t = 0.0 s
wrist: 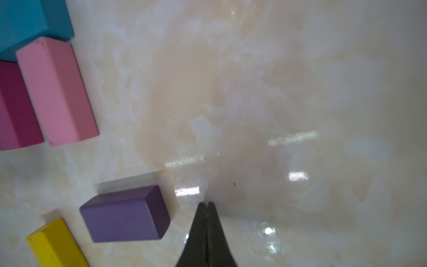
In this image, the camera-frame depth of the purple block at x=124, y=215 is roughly 0.10 m.
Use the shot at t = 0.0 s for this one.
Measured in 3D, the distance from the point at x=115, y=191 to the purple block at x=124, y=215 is 0.03 m.
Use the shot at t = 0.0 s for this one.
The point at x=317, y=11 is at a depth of 0.07 m.
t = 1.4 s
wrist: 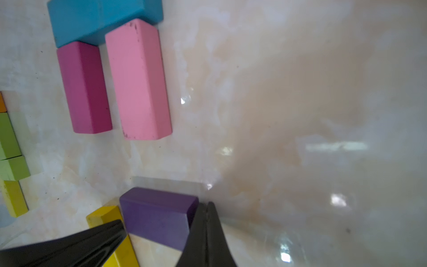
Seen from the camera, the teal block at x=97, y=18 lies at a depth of 0.09 m.
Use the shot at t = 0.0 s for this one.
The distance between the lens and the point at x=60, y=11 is 0.09 m.
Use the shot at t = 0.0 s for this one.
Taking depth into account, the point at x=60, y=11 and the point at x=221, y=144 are 0.12 m apart.
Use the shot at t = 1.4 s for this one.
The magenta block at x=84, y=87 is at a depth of 0.11 m.
